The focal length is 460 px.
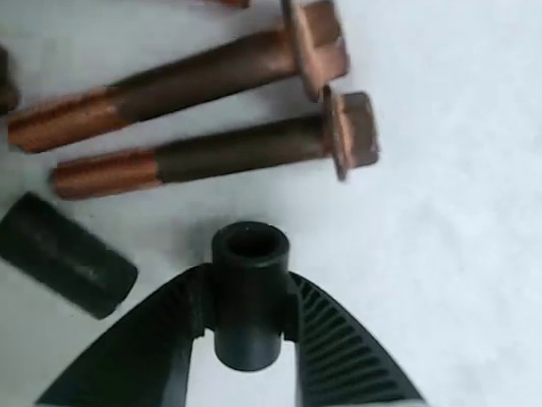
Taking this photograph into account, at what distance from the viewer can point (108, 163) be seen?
99mm

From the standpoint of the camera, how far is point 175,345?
9.8cm

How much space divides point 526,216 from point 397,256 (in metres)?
0.032

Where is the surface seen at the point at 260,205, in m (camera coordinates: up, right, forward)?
(-0.001, -0.003, 0.113)

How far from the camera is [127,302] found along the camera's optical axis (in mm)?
130

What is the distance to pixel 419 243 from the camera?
0.389 ft

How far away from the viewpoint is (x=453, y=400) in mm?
151

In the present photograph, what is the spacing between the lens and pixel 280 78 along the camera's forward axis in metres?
0.085

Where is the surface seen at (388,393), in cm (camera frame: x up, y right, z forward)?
(-3.6, 2.2, 8.7)

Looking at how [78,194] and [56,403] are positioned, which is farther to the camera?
[78,194]

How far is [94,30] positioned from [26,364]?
0.360 ft

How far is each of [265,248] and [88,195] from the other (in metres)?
0.044

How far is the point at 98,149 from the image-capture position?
105 mm

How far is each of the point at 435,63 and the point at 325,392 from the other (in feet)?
0.225

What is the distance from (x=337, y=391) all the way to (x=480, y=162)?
0.198 feet

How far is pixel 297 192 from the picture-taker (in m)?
0.111

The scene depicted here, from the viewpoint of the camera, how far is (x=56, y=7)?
0.293ft

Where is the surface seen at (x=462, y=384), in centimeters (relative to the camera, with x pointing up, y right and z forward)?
(-5.8, 6.1, 14.6)

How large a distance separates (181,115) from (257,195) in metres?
0.026

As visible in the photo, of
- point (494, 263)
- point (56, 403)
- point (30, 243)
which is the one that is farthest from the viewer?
point (494, 263)

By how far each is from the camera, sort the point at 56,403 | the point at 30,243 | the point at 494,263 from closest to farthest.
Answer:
the point at 56,403
the point at 30,243
the point at 494,263

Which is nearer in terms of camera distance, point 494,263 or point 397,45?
point 397,45

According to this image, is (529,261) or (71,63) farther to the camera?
(529,261)
